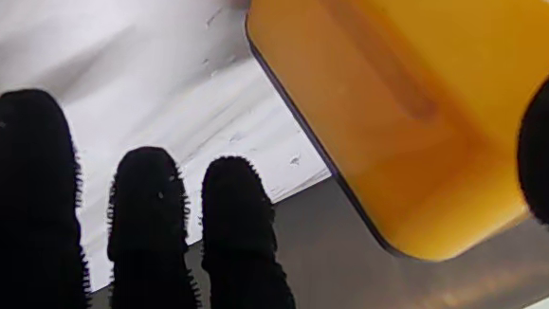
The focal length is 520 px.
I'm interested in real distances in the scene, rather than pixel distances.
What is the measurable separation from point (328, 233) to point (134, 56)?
15.10 inches

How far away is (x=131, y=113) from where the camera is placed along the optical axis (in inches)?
8.86

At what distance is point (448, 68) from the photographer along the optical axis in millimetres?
114

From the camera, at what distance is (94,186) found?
271mm

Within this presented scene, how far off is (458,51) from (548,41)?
0.060 feet

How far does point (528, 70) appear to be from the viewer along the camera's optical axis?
0.116 metres

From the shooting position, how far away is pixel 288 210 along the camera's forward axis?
550mm

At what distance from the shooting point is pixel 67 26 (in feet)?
0.513

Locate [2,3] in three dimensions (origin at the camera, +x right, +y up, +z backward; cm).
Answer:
(-7.6, 4.3, -13.3)

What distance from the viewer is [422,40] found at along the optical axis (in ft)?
0.383

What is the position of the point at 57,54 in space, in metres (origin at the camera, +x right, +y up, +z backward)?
(-0.073, 0.034, -0.165)

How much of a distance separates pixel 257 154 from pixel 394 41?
257 millimetres

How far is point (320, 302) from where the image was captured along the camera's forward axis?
1.675 feet

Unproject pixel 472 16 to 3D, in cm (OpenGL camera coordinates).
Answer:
(3.9, 2.8, -12.1)

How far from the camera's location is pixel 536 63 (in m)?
0.117

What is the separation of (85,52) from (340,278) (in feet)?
1.319

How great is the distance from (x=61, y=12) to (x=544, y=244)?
1.711ft

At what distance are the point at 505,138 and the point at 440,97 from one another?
14 mm

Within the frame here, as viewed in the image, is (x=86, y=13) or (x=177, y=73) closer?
(x=86, y=13)
